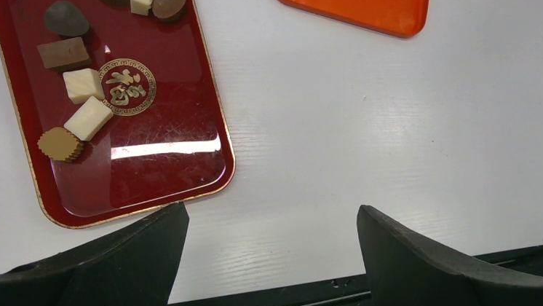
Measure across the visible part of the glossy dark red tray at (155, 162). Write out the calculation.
Physical span ≈ 16.9 cm
Edges: (18, 116), (210, 66)
Span in the image = sqrt((210 - 18)^2 + (116 - 66)^2) = 198 px
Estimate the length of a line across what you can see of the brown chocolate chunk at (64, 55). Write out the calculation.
Physical span ≈ 2.5 cm
Edges: (61, 41), (67, 70)
Span in the image = sqrt((67 - 61)^2 + (70 - 41)^2) = 30 px
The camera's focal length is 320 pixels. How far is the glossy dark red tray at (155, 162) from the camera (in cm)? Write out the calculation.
Depth = focal length * physical span / span in the image = 320 * 16.9 / 198 = 27.3 cm
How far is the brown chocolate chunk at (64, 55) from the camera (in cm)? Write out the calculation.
Depth = focal length * physical span / span in the image = 320 * 2.5 / 30 = 26.7 cm
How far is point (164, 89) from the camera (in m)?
0.305
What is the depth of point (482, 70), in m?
0.394
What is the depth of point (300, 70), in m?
0.340
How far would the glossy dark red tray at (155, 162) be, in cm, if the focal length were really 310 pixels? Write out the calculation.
Depth = focal length * physical span / span in the image = 310 * 16.9 / 198 = 26.5 cm
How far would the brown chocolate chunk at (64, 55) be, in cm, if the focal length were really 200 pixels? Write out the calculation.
Depth = focal length * physical span / span in the image = 200 * 2.5 / 30 = 16.7 cm
